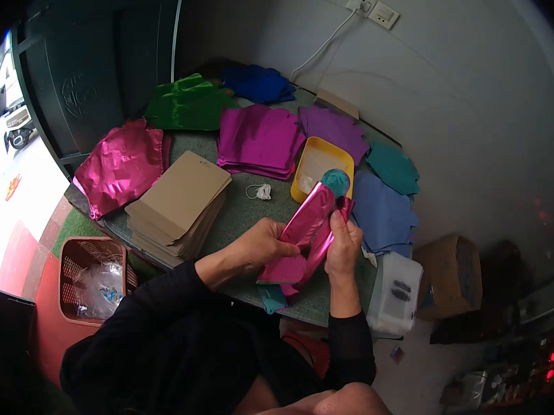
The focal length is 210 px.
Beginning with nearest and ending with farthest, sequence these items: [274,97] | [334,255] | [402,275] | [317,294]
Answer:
[334,255]
[317,294]
[402,275]
[274,97]

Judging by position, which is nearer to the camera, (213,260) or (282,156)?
(213,260)

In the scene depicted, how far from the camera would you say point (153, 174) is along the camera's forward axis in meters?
0.383

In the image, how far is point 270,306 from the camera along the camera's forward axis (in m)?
0.363

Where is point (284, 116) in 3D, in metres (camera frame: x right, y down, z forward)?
(0.020, -0.263, 0.576)

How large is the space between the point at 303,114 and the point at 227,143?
300 millimetres

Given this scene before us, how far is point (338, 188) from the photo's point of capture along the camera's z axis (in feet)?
1.099

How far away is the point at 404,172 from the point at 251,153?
54.7 centimetres

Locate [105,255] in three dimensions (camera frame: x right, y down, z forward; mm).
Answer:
(-853, 233, 777)

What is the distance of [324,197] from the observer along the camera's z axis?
0.328 meters

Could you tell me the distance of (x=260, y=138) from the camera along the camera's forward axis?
0.515 meters

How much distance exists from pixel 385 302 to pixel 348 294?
0.601 feet

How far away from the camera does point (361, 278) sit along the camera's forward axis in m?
0.451

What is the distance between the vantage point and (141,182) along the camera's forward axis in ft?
1.216

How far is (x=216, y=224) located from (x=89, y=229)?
1.123 meters

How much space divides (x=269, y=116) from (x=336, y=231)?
1.284 ft

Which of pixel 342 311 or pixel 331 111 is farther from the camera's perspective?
pixel 331 111

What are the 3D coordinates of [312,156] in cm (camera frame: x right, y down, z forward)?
(8.8, -12.5, 51.2)

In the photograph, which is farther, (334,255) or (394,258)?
(394,258)

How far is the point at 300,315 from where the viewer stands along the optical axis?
1.214ft

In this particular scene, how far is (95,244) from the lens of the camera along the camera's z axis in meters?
0.684

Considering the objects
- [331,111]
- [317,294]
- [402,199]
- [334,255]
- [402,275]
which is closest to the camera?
[334,255]

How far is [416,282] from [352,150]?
439 mm
